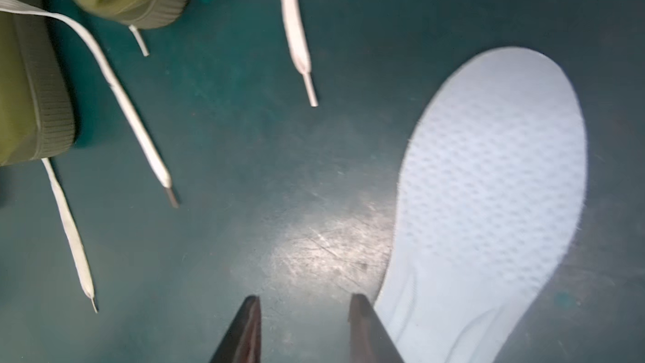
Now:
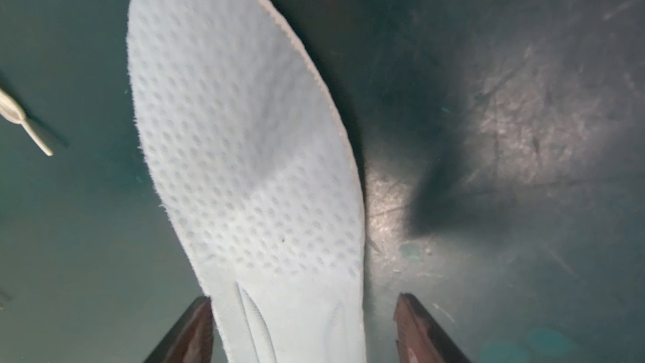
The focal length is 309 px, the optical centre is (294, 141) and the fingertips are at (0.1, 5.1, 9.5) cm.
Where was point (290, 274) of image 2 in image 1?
[465, 274]
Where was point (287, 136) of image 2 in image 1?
[531, 184]
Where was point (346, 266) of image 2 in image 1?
[521, 286]
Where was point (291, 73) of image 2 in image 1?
[569, 148]
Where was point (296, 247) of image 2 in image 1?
[484, 257]
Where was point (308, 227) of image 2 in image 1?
[505, 249]
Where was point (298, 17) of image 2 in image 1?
[591, 126]
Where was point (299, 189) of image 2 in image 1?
[516, 222]
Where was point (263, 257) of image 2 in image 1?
[449, 253]
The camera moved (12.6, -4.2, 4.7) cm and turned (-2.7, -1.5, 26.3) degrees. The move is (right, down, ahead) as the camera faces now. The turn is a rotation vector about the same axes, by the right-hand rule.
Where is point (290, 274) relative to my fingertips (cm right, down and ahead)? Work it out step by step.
In image 1: (465, 274)
Lens distortion: small
With the camera's turn undone = (465, 274) rotated by (2.7, 1.5, -26.3) degrees = (512, 169)
Shift in x = 512 - 290 = 222 px
Pixels from centre = 512 - 294 = 218 px
Depth = (focal length * move right - pixels from centre * move ahead) / shift = (309 * 12.6 - 218 * 4.7) / 222 = (3893.4 - 1024.6) / 222 = 2868.8 / 222 = 12.9 cm
Right of the camera ≈ -0.1 cm
Down from the camera ≈ 5.2 cm
Offset = (right, down, depth) - fingertips = (-0.1, 5.2, 12.9) - (0.1, 5.1, 9.5) = (-0.2, 0.1, 3.4) cm
Is that point where the fingertips would close? no
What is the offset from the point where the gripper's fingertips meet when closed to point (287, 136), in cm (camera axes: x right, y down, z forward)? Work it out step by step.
In image 1: (531, 184)
Lens distortion: small
With the camera's turn undone = (531, 184) rotated by (2.7, 1.5, -26.3) degrees = (536, 57)
Shift in x = 536 - 287 = 249 px
Pixels from centre = 536 - 294 = 242 px
Depth = (focal length * move right - pixels from centre * move ahead) / shift = (309 * 12.6 - 242 * 4.7) / 249 = (3893.4 - 1137.4) / 249 = 2756 / 249 = 11.1 cm
Right of the camera = (x - centre x) * depth / focal length = (287 - 294) * 11.1 / 309 = -0.3 cm
Down from the camera = (y - centre y) * depth / focal length = (136 - 141) * 11.1 / 309 = -0.2 cm
Offset = (right, down, depth) - fingertips = (-0.3, -0.2, 11.1) - (0.1, 5.1, 9.5) = (-0.4, -5.3, 1.6) cm
Is that point where the fingertips would close? no
